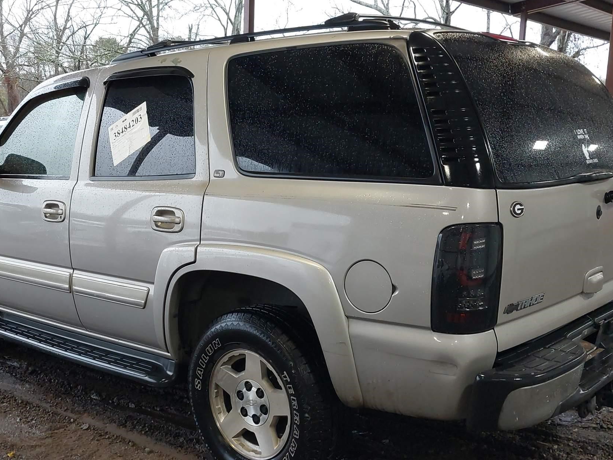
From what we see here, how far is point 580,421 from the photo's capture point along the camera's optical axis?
3.70m

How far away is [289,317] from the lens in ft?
9.06

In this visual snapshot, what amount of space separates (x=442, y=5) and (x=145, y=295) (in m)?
29.8

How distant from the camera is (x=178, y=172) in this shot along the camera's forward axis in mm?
3053

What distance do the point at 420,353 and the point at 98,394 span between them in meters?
2.39

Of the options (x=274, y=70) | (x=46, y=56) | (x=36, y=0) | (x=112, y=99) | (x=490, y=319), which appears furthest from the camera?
(x=36, y=0)

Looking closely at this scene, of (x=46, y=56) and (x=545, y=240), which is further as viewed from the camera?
(x=46, y=56)

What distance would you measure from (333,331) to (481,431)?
25.4 inches

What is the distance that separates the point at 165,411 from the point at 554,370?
7.32 ft

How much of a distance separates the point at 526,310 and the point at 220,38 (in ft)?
6.33

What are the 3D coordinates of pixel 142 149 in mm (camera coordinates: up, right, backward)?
(412, -846, -3227)

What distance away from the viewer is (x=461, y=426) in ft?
11.7

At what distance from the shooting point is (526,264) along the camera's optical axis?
8.11ft

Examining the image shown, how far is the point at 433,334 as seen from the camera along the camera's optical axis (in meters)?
2.34

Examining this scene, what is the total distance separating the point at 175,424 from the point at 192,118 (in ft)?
5.61

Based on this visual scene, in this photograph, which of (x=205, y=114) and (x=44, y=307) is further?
(x=44, y=307)

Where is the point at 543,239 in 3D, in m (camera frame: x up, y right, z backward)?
(-0.04, 0.90, -2.53)

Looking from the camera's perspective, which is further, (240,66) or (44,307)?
(44,307)

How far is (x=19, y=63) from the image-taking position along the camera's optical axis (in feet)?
65.4

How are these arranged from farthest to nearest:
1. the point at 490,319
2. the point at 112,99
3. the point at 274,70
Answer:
the point at 112,99 → the point at 274,70 → the point at 490,319

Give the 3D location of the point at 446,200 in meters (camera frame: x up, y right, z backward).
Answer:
(0.10, 0.49, -2.31)

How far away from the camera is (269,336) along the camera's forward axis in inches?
104

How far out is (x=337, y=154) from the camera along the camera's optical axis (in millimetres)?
2595
